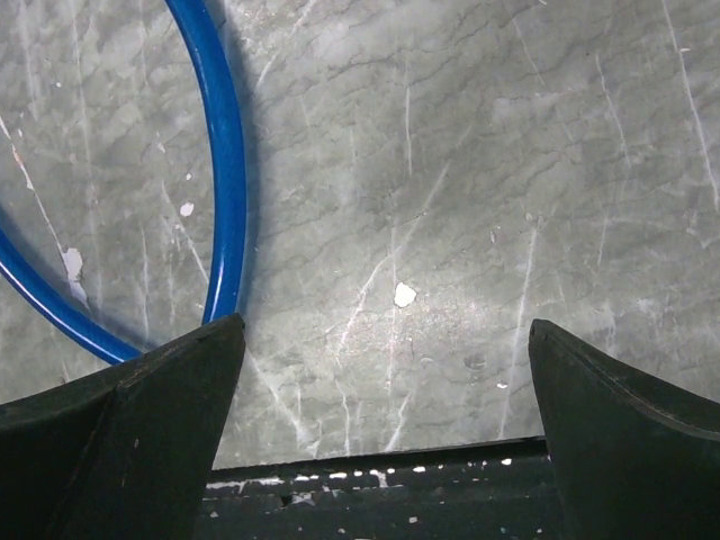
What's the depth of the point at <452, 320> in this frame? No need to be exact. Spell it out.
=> Twenty centimetres
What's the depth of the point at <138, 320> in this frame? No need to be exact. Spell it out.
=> Twenty-six centimetres
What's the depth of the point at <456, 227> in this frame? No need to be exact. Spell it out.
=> Nineteen centimetres
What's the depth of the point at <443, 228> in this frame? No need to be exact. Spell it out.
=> Nineteen centimetres
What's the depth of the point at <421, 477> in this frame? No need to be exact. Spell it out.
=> Twenty-two centimetres
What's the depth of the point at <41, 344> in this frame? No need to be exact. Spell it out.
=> Twenty-nine centimetres
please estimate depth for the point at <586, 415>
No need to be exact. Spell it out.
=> Ten centimetres
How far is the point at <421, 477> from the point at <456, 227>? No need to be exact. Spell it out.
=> Twelve centimetres
